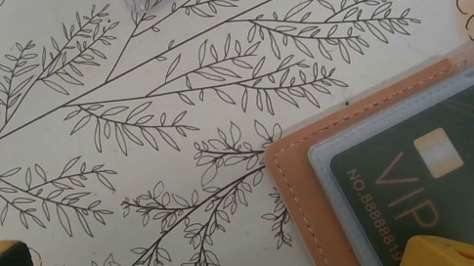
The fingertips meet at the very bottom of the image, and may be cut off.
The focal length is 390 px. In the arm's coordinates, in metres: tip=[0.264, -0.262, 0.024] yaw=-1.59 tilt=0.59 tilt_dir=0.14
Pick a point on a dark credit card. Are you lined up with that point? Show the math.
Dark credit card: pixel (441, 173)
Going straight down, the gripper lands at: (222, 243)
Offset right in the image ≈ 0.058 m
Offset up in the image ≈ 0.019 m
Image right, in the arm's axes = (cos(yaw), sin(yaw)) = (cos(-1.59), sin(-1.59)) = (-0.019, -1.000)
Image up, in the arm's axes = (-sin(yaw), cos(yaw)) = (1.000, -0.019)
Move = offset right × image right + offset up × image up = 0.058 × (-0.019, -1.000) + 0.019 × (1.000, -0.019) = (0.018, -0.058) m
Target = tip + move = (0.264, -0.262) + (0.018, -0.058) = (0.282, -0.320) m
Distance to move = √(0.018² + (-0.058)²) = 0.061 m
Lined up (within 0.02 m)? 0.061 ≥ 0.02, so no
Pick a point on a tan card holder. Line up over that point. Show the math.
Tan card holder: pixel (325, 241)
Going straight down, the gripper lands at: (222, 243)
Offset right in the image ≈ 0.029 m
Offset up in the image ≈ 0.002 m
Image right, in the arm's axes = (cos(yaw), sin(yaw)) = (cos(-1.59), sin(-1.59)) = (-0.019, -1.000)
Image up, in the arm's axes = (-sin(yaw), cos(yaw)) = (1.000, -0.019)
Move = offset right × image right + offset up × image up = 0.029 × (-0.019, -1.000) + 0.002 × (1.000, -0.019) = (0.001, -0.029) m
Target = tip + move = (0.264, -0.262) + (0.001, -0.029) = (0.265, -0.291) m
Distance to move = √(0.001² + (-0.029)²) = 0.029 m
Lined up before the move (within 0.02 m)? 0.029 ≥ 0.02, so no
